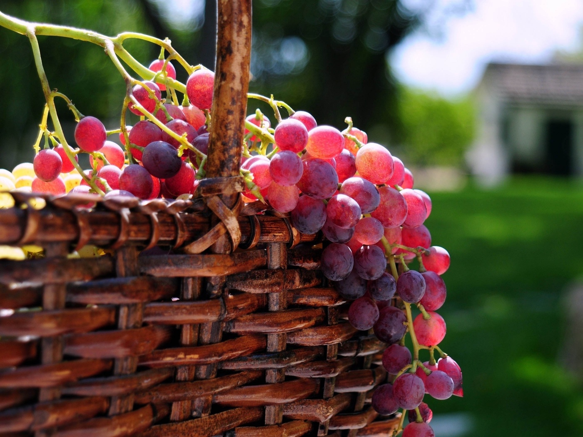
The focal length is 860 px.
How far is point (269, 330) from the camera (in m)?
0.415
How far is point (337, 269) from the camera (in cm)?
42.8
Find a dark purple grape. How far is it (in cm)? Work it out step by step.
Position in the image: (309, 215)
Edges: (305, 233), (312, 198)
Size in the image = √((312 − 305)² + (233 − 198)²) = 36 px
Real size ≈ 1.8 cm
Distance from the camera = focal length × real size / size in the image = 860 × 1.8 / 36 = 43.0 cm
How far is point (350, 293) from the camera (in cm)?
44.1
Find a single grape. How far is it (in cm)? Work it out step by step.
Position in the image: (390, 208)
Edges: (389, 186), (392, 227)
Size in the image = √((392 − 389)² + (227 − 186)²) = 41 px
Real size ≈ 2.1 cm
Distance from the camera = focal length × real size / size in the image = 860 × 2.1 / 41 = 44.0 cm
